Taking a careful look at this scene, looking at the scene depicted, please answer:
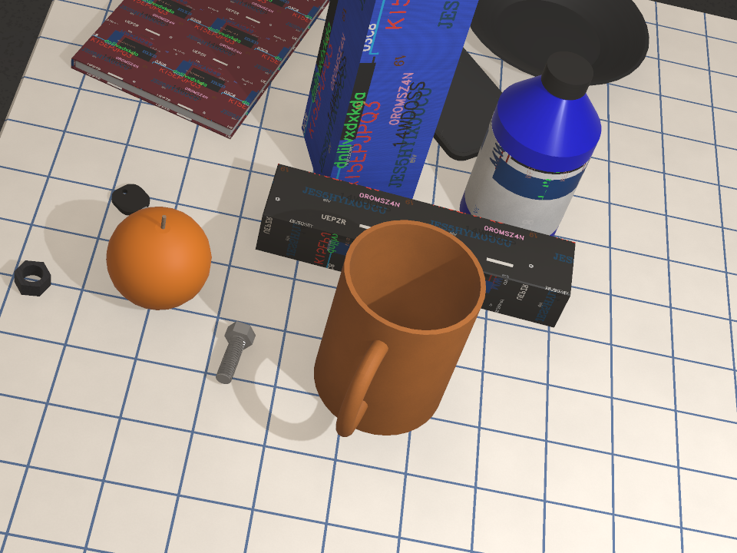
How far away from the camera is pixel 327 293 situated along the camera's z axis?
2.885 ft

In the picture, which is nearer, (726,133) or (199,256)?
(199,256)

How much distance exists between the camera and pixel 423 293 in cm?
83.2

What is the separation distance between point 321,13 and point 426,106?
21.3cm

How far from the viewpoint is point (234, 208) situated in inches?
35.77

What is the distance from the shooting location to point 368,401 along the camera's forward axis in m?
0.80

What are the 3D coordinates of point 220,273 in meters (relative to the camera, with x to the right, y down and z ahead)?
(-0.095, -0.002, 0.873)

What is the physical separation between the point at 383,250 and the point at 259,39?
0.27m

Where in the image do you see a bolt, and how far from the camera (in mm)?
(234, 349), 823 mm

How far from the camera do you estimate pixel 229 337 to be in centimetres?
83.3

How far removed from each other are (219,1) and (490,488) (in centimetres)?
43.3

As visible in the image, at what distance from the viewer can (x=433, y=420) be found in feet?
2.74

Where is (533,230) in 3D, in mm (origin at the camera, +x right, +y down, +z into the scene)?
(111, -31, 913)

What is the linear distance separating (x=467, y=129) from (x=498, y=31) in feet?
0.40

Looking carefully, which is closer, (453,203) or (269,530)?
(269,530)

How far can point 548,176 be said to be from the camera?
0.87 meters

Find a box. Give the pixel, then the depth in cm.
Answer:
[347,209], 87.8 cm

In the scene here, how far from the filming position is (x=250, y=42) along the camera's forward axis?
99.7 cm

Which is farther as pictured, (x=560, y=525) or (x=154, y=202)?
(x=154, y=202)
